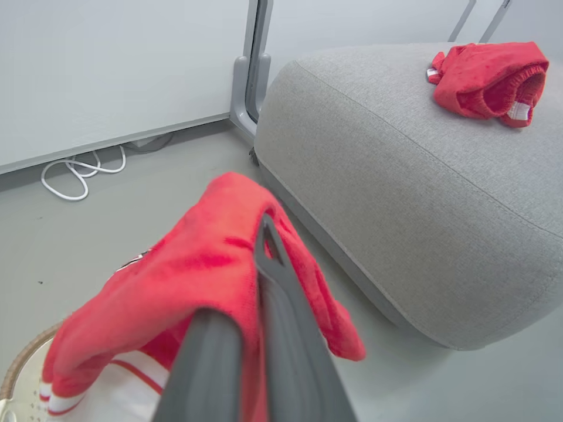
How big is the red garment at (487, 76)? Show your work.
Physical span ~ 16.6 cm
Opposite edges: (432, 64), (542, 88)
Span in pixels = sqrt((542 - 432)**2 + (88 - 64)**2) = 113 px
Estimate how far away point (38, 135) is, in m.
0.59
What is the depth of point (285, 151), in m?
0.57
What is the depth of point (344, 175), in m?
0.46
